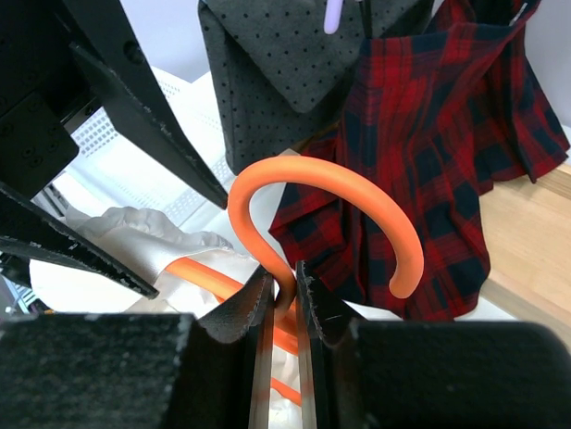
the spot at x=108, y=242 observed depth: 16.4 centimetres
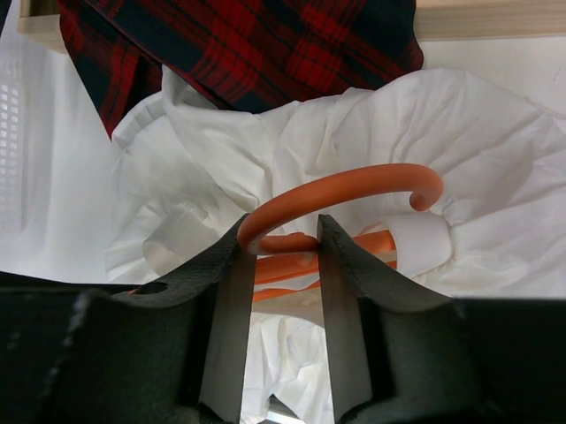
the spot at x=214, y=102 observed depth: 21.4 centimetres
